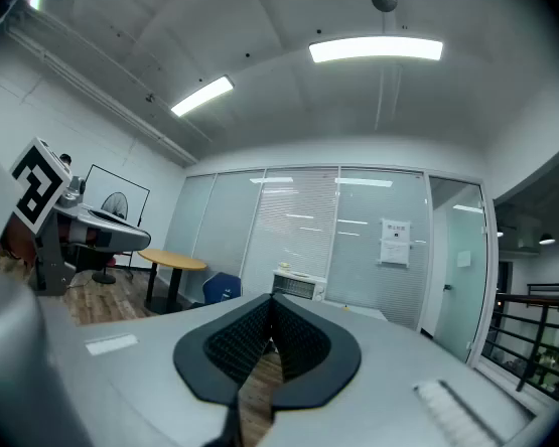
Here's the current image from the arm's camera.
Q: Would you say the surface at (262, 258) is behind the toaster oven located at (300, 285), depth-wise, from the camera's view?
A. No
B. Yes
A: B.
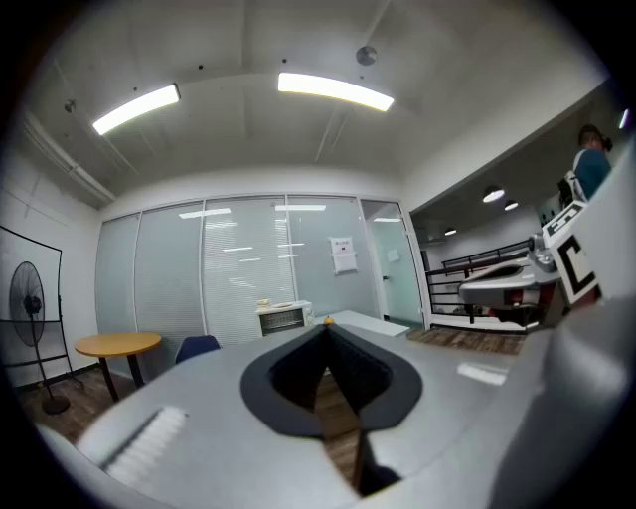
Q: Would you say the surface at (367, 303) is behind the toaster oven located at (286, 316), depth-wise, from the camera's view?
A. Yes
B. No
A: A.
